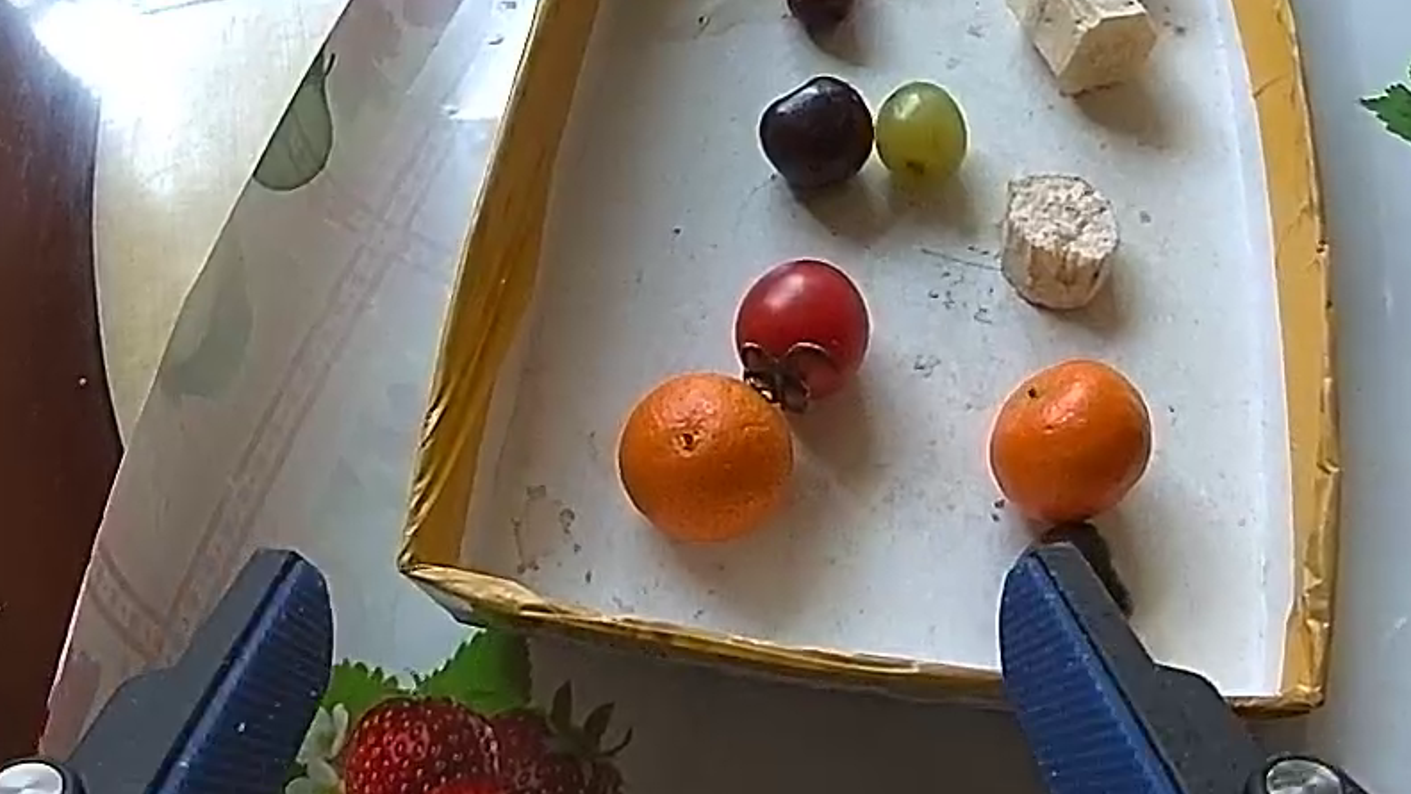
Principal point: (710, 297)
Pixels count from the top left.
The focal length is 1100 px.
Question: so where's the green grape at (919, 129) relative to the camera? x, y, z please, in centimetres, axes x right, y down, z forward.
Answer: (6.4, -3.6, 26.8)

